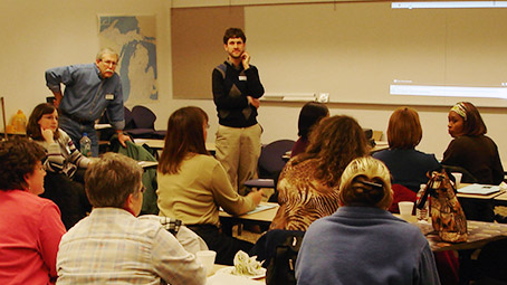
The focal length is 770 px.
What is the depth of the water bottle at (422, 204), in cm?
410.5
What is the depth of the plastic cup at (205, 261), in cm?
314.1
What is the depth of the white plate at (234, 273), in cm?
324.4
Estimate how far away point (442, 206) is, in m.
3.584
